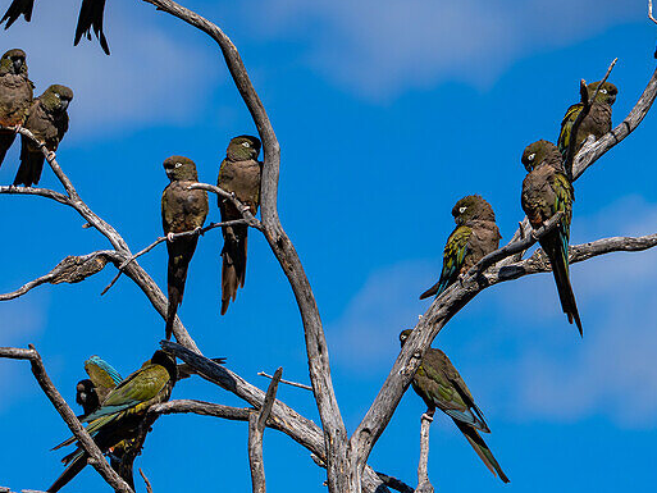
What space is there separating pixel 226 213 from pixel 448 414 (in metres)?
2.12

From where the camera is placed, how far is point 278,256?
16496 mm

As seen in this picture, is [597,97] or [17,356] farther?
[597,97]

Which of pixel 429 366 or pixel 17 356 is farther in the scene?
pixel 429 366

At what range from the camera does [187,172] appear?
18.2 m

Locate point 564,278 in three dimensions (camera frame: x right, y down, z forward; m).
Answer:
(1.54, 0.21, 16.53)

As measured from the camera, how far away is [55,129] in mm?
18951

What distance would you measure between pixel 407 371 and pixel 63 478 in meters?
2.34

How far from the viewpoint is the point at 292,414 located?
59.5ft

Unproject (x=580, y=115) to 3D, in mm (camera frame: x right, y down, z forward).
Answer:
(1720, -892, 17257)

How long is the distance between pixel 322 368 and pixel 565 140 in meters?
2.64

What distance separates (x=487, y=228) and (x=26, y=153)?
12.0 feet

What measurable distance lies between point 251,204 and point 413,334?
193 cm

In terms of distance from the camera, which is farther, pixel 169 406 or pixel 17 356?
pixel 169 406

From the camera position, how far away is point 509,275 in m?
16.7

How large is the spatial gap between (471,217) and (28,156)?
3.46 metres

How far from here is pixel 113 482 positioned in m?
14.3

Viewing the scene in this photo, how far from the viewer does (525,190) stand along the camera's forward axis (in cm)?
1683

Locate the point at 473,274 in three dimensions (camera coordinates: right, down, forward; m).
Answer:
(0.95, 0.18, 16.58)

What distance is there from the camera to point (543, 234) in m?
16.0

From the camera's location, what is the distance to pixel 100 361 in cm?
1840
